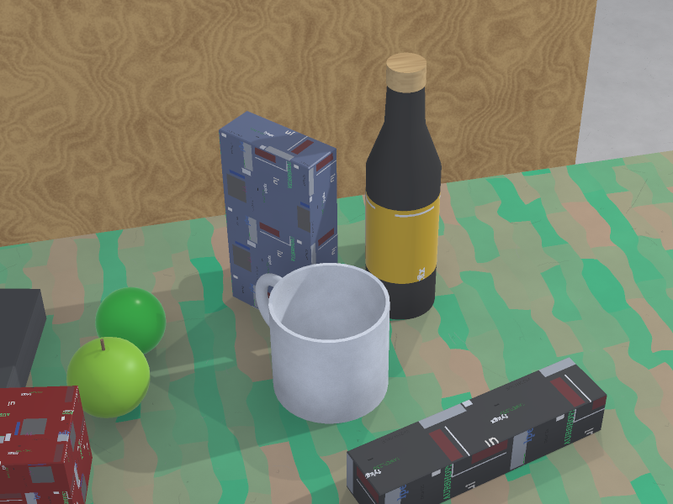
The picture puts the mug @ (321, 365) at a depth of 35.8 inches.
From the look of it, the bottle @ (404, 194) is 37.7 inches from the camera.
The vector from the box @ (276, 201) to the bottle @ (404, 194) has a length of 3.9 inches.
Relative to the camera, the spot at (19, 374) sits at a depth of 38.0 inches.
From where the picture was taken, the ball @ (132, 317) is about 38.2 inches away.
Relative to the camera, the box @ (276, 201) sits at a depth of 37.7 inches.
